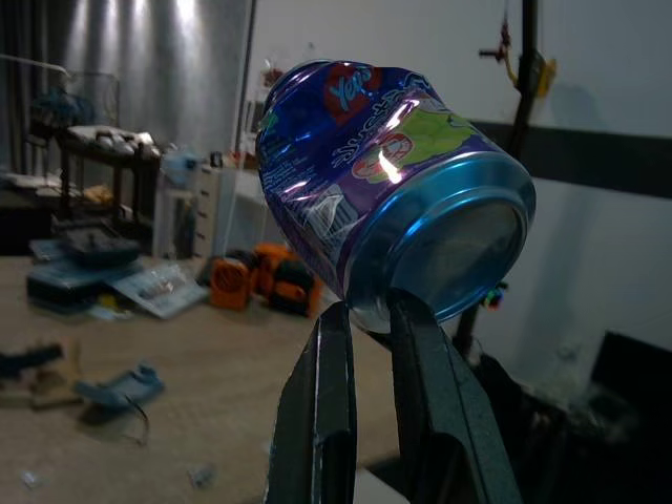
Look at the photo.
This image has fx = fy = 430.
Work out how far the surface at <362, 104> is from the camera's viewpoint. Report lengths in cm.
about 13.8 centimetres
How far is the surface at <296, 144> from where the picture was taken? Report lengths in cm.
about 14.4 centimetres
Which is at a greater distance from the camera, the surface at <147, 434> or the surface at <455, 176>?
the surface at <147, 434>
